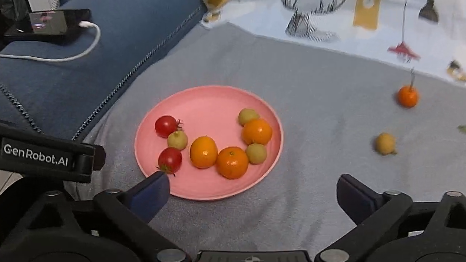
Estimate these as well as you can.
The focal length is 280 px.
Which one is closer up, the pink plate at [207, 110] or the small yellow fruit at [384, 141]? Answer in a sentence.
Pretty sure it's the small yellow fruit.
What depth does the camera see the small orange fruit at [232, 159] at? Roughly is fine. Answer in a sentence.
It's about 13 in away.
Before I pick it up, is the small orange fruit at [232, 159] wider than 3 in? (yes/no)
no
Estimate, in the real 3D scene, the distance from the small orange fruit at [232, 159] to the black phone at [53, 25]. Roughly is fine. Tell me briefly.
Looks like 13 in.
